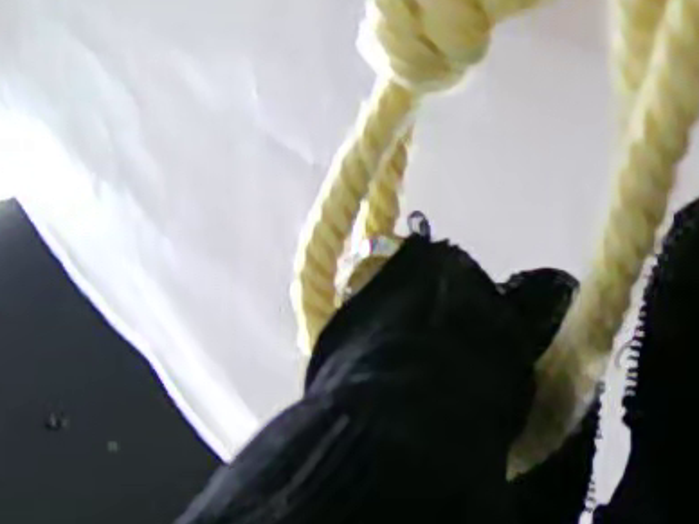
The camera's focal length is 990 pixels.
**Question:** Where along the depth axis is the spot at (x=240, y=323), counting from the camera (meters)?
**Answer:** 0.644 meters, roughly.

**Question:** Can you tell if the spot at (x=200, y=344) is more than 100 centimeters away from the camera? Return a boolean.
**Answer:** False

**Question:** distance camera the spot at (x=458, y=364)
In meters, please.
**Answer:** The spot at (x=458, y=364) sits about 0.079 meters away.

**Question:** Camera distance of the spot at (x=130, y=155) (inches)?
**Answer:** Close to 27.5 inches.

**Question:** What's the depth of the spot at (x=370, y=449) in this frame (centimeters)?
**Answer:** Depth: 6.9 centimeters.

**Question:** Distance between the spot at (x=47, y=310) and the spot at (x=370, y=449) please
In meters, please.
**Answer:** approx 2.526 meters

